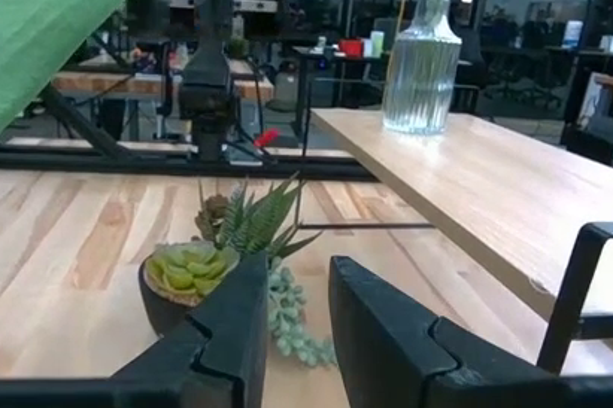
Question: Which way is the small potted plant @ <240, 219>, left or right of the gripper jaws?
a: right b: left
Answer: b: left

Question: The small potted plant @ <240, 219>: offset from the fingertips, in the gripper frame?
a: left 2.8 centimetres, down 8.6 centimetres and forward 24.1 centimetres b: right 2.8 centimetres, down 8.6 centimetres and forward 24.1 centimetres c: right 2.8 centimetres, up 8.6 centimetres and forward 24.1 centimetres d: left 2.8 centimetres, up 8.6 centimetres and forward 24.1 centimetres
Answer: a: left 2.8 centimetres, down 8.6 centimetres and forward 24.1 centimetres

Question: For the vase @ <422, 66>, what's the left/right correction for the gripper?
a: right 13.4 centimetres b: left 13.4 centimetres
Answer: a: right 13.4 centimetres

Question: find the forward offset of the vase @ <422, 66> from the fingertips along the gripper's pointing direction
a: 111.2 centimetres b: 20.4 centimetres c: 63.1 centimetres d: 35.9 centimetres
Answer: d: 35.9 centimetres

